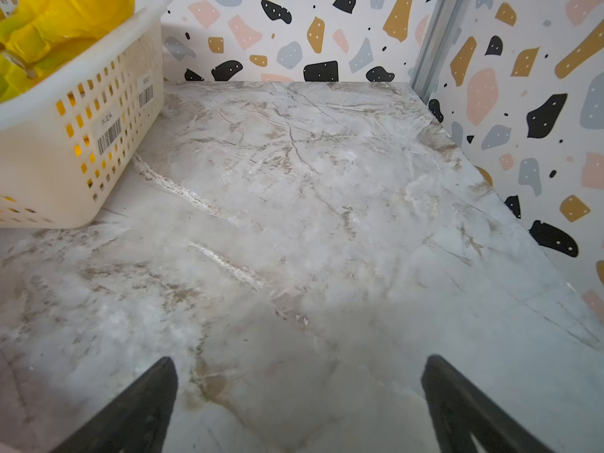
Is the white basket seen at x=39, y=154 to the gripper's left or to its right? left
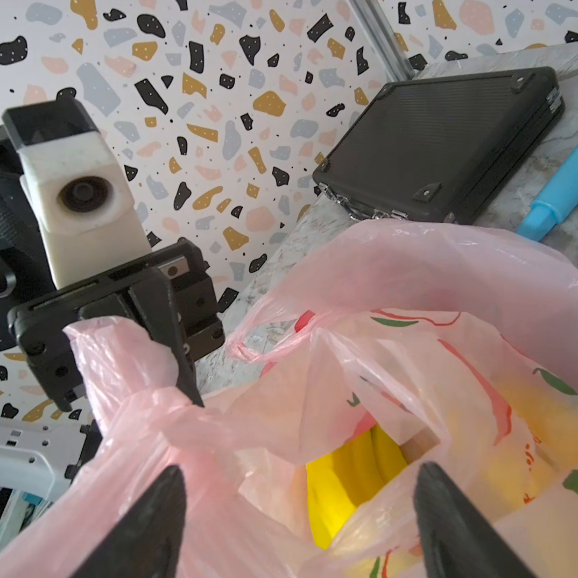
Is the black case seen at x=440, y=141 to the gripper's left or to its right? right
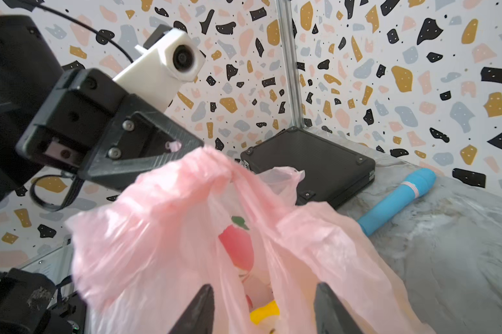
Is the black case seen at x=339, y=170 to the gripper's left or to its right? right
